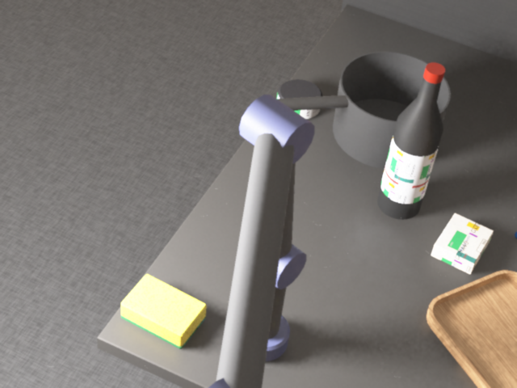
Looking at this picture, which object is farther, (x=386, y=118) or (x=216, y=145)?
(x=216, y=145)

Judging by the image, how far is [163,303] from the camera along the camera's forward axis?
1537 millimetres

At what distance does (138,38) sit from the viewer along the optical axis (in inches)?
127.88

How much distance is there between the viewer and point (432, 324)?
158.6 centimetres

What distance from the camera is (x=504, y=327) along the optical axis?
160.4 centimetres

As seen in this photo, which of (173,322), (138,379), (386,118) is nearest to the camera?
(173,322)

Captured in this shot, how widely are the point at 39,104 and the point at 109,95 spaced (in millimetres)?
208

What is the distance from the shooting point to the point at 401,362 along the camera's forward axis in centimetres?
154.3

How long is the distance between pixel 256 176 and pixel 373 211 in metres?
0.647

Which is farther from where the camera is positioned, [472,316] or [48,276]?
[48,276]

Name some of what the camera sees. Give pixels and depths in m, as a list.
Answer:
- pot [377, 95]: 1.965 m
- sponge [163, 311]: 1.526 m

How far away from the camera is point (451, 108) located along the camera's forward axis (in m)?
1.976

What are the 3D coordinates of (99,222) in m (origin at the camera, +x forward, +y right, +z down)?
(2.682, -0.419, 0.076)

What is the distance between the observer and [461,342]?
62.07 inches

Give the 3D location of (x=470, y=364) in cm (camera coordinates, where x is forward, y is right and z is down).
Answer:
(153.0, 31.9, 25.6)

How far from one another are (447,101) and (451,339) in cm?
47.4

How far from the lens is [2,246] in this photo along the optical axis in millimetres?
2596

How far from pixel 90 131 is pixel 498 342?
1.644 metres
